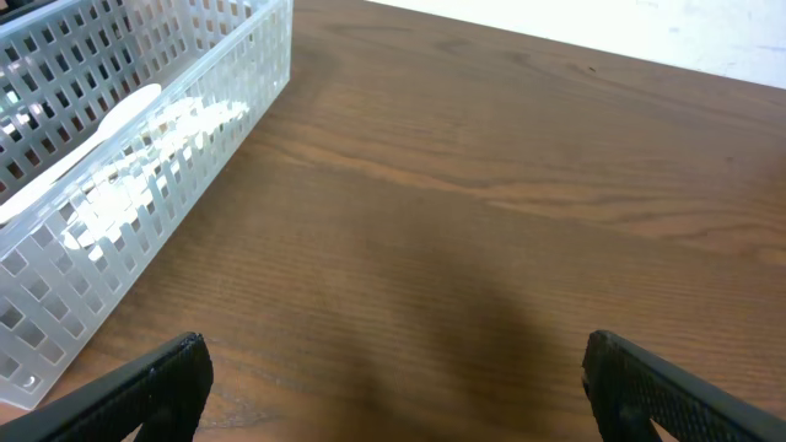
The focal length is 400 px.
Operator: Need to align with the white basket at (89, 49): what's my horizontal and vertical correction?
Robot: left by 22.7 cm / up by 6.4 cm
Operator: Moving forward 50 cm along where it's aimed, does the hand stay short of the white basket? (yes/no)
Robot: no
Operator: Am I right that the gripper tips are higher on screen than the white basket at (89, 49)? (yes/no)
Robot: no
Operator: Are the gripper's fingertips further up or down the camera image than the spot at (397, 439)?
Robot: up
